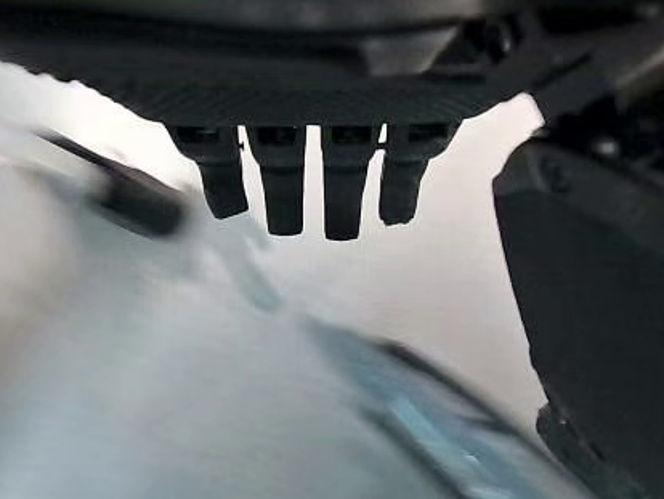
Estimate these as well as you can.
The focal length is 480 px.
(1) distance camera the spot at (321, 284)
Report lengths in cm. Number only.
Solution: 62.6
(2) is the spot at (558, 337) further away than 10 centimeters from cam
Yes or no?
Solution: no
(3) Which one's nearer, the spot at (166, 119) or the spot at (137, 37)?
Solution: spot at (137, 37)
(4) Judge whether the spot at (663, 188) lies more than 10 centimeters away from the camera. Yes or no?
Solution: no
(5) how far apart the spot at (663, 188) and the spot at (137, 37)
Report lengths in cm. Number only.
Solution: 6.0
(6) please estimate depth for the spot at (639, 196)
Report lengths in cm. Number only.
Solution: 5.7
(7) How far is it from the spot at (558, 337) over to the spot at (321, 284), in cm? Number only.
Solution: 54.7
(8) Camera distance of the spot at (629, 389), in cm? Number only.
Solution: 7.4
